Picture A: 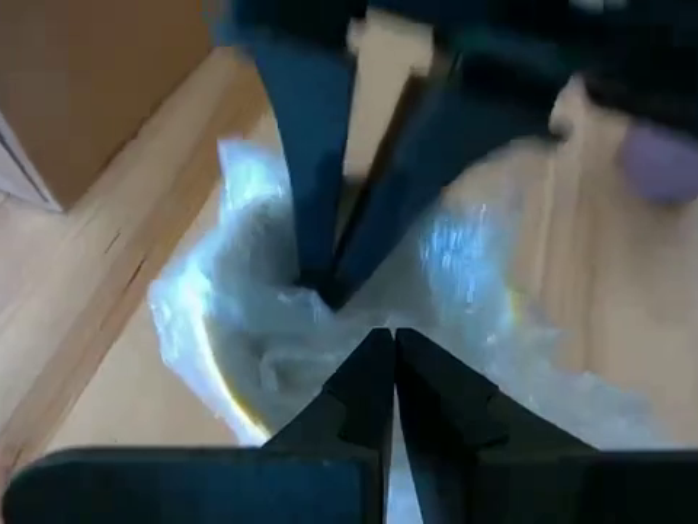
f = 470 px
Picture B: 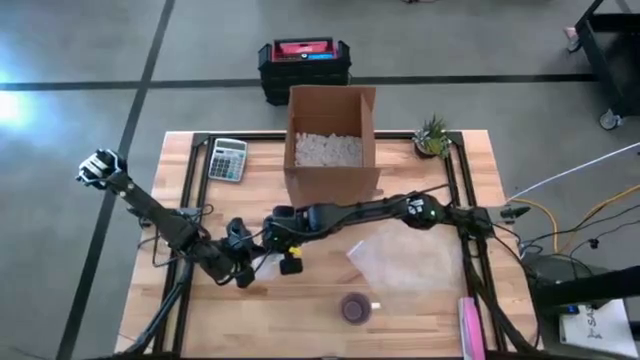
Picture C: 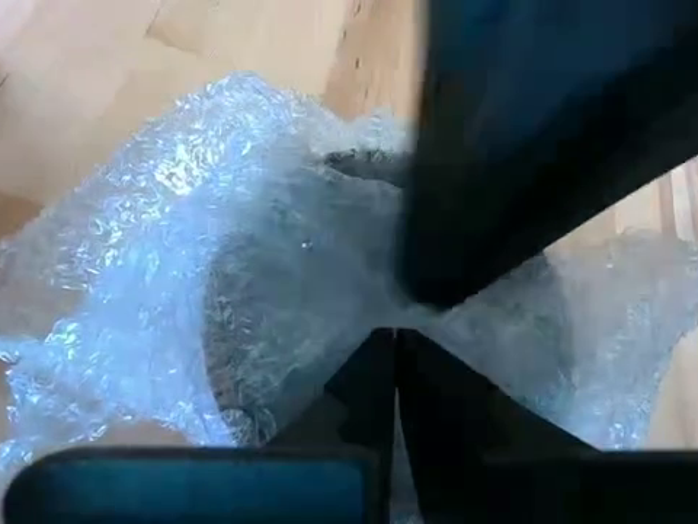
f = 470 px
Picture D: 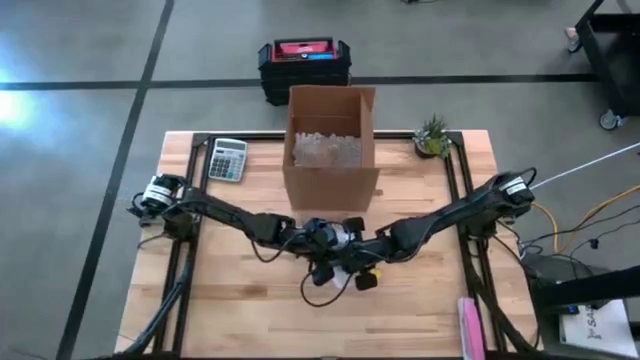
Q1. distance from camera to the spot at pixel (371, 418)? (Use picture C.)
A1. 2.5 inches

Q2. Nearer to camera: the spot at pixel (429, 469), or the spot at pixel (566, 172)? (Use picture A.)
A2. the spot at pixel (429, 469)

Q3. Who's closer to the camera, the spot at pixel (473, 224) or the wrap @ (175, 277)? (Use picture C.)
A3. the spot at pixel (473, 224)

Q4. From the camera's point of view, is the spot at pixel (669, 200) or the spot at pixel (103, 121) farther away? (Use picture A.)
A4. the spot at pixel (669, 200)

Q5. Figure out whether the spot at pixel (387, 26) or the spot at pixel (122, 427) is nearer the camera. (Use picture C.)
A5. the spot at pixel (122, 427)

